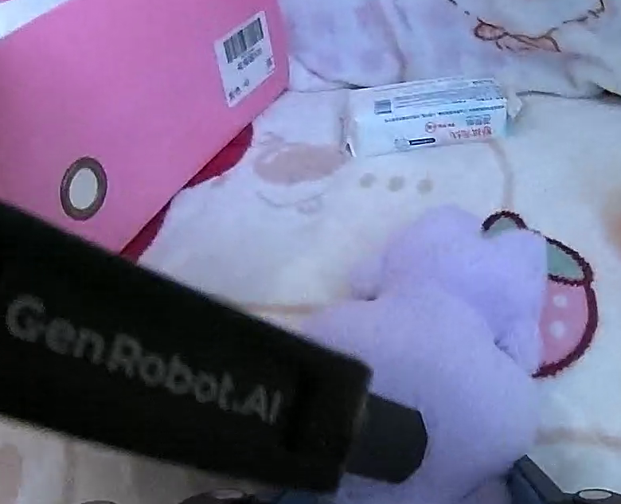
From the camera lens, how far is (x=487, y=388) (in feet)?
0.433

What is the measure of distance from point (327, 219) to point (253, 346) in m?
0.191

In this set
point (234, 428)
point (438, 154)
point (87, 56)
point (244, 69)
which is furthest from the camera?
point (244, 69)

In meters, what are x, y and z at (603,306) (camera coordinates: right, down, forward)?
(0.100, 0.017, 0.186)

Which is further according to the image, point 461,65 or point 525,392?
point 461,65

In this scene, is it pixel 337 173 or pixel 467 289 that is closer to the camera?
pixel 467 289

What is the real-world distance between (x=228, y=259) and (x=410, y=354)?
12.6 centimetres

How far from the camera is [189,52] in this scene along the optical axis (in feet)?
0.896

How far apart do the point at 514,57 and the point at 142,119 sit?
199 millimetres

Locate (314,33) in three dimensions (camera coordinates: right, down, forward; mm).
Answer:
(-1, -135, 351)

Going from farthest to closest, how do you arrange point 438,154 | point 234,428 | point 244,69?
point 244,69 → point 438,154 → point 234,428

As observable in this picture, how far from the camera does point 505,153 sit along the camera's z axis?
268 millimetres

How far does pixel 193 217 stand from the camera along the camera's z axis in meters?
0.276

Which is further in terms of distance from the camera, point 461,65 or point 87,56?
point 461,65

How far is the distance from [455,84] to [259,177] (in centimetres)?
11.0

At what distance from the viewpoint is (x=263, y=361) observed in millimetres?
66

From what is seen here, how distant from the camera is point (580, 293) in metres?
0.192

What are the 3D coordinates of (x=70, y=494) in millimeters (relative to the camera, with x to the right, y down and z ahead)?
(-78, 72, 164)

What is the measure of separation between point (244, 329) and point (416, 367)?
0.079m

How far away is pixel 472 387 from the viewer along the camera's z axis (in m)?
0.131

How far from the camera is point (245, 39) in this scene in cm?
30.9

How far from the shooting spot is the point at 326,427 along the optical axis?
0.073 meters

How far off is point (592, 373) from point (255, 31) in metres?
0.250
